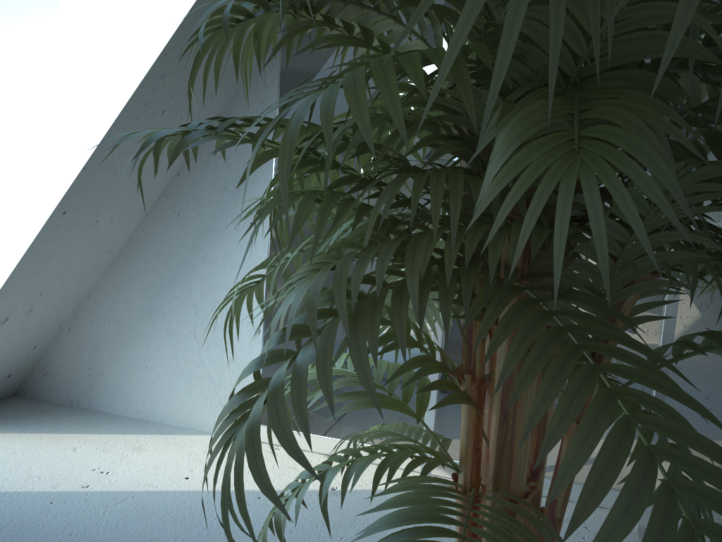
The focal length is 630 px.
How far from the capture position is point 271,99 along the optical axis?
2.02 metres

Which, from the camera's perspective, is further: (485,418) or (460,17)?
(485,418)

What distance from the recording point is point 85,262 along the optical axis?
2.10m

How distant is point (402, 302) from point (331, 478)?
10.1 inches

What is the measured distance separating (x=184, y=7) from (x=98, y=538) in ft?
4.33

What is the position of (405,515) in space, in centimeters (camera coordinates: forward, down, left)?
(57, 22, -4)

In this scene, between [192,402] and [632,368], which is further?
[192,402]

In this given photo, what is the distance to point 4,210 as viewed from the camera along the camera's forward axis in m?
1.81

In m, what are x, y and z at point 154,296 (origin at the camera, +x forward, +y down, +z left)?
(2.20, 0.09, 0.73)

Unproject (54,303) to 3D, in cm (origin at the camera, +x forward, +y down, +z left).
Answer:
(214, 11, 105)

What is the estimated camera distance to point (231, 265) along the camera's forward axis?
2.11 metres

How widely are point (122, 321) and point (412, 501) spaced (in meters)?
1.88

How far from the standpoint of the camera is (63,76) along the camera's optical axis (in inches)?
67.6

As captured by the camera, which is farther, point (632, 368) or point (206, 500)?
point (206, 500)

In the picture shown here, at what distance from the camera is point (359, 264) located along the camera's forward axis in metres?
0.53

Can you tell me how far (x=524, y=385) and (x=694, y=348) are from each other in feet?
0.55

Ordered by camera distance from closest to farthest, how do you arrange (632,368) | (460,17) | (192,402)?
(460,17) < (632,368) < (192,402)

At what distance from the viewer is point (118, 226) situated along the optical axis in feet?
6.87

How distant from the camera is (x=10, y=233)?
1.81m

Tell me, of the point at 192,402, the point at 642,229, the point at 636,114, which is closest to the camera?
the point at 642,229

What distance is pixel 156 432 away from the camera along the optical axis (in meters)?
2.14

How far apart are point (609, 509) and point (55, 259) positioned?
1833mm

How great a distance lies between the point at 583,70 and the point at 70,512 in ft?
5.27
